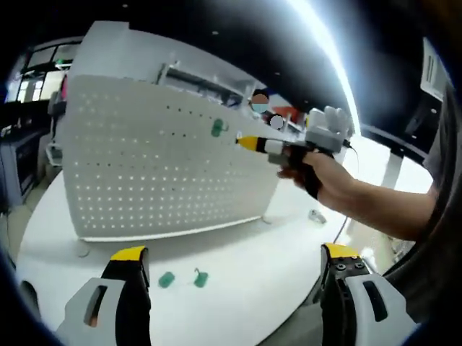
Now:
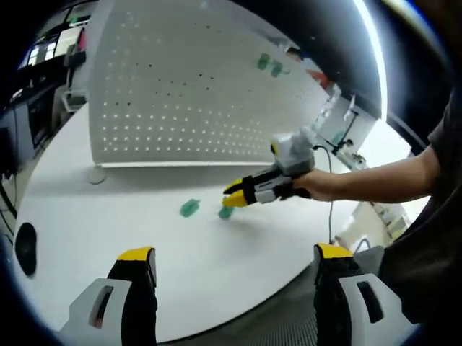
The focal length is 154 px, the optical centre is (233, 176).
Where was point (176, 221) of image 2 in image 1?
[156, 292]
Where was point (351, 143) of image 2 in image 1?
hidden
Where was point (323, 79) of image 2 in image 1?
[293, 112]
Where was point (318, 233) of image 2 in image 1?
[302, 279]
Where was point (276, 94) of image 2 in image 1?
[236, 156]
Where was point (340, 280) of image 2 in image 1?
on the gripper
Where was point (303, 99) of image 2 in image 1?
hidden
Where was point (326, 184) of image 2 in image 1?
moved
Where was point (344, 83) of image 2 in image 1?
hidden
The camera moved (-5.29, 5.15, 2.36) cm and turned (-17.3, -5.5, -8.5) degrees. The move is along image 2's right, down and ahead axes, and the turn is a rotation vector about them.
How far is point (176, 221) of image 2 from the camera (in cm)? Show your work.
Same point in image 1: (156, 292)
Lens distortion: too large to triangulate
Estimated depth ≈ 26.2 cm
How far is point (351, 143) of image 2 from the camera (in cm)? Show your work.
Same point in image 1: hidden, so can't triangulate
Estimated depth ≈ 363.0 cm
